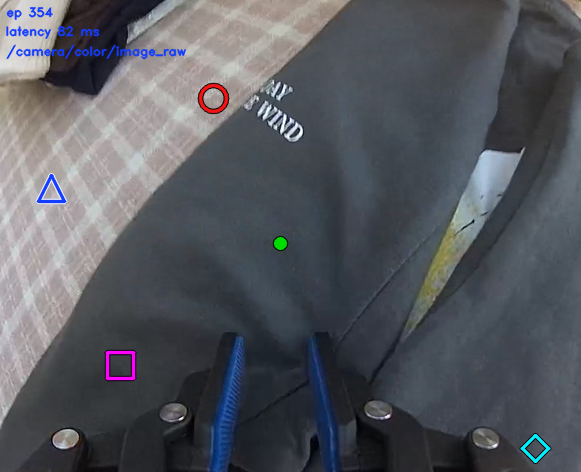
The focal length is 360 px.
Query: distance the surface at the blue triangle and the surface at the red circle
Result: 129 mm.
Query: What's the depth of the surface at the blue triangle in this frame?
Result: 203 mm.
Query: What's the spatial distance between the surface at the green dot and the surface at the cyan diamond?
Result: 114 mm.
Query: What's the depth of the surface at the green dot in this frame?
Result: 124 mm.
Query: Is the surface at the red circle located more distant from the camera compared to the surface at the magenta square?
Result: Yep.
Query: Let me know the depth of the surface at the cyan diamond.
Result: 80 mm.
